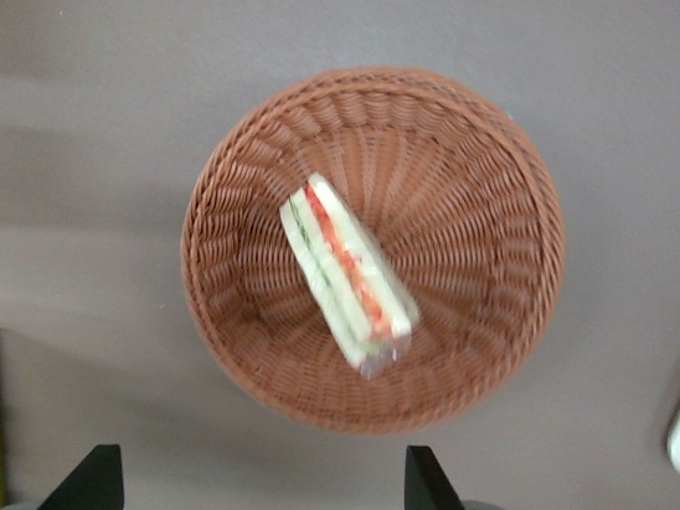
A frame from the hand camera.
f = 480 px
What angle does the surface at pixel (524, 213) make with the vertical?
30 deg
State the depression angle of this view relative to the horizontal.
77 deg
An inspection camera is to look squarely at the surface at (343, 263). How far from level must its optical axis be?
47 deg
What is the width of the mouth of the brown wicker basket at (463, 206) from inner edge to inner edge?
0.272m
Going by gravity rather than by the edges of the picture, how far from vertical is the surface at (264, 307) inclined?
79 deg
